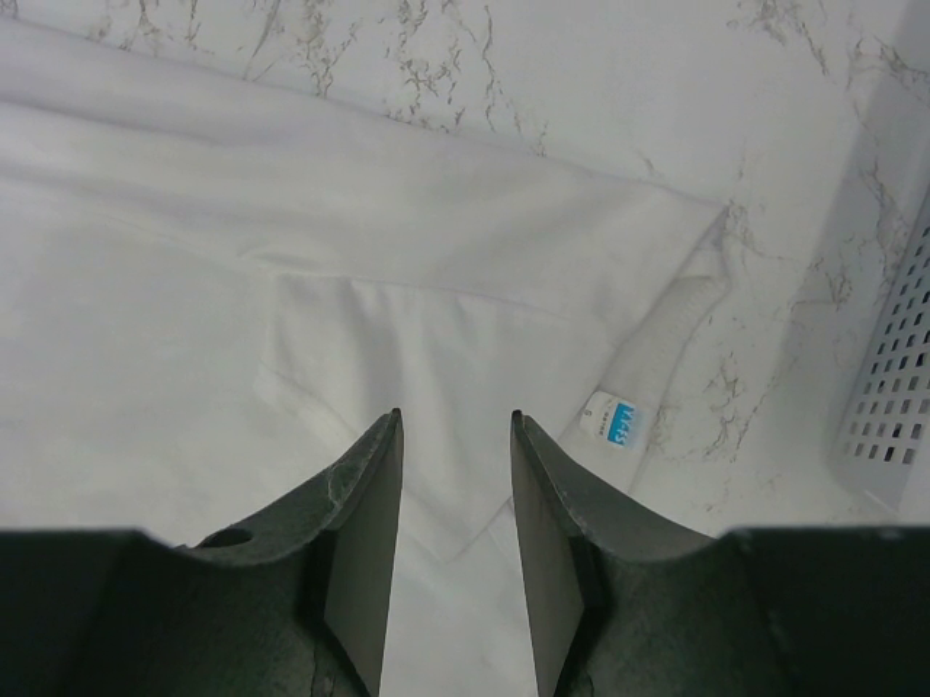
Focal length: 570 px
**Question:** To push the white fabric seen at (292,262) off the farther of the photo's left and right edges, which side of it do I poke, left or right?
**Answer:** Left.

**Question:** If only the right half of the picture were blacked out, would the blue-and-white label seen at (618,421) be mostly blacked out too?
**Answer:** Yes.

